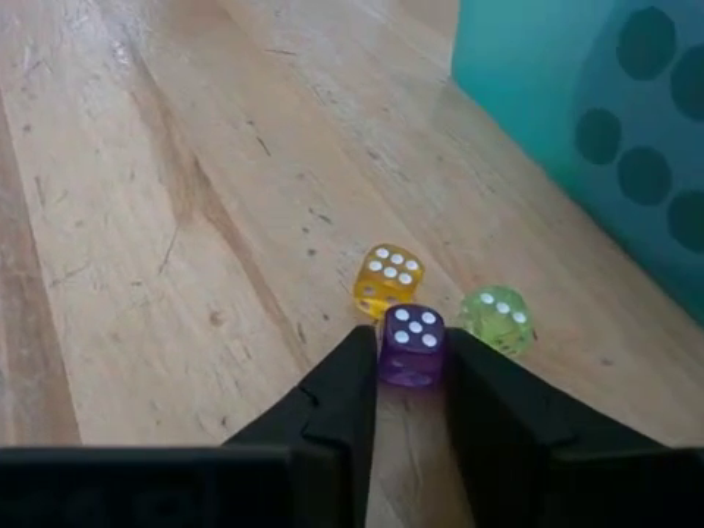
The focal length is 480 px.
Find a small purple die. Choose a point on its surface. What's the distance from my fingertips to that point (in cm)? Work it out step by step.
Where the fingertips would meet: at (405, 344), depth ≈ 10.9 cm
Small purple die: at (412, 348), depth ≈ 9.3 cm
Ahead = object depth − fingertip depth = 9.3 − 10.9 = -1.6 cm
Right of the fingertips ≈ 0.0 cm
Down from the fingertips ≈ -0.2 cm
Straight-line distance = √(ahead² + right² + down²) = √((-1.6)² + 0.0² + (-0.2)²) = 1.6 cm
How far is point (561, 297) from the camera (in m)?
0.128
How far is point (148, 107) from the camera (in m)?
0.152
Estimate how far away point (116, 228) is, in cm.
12.0
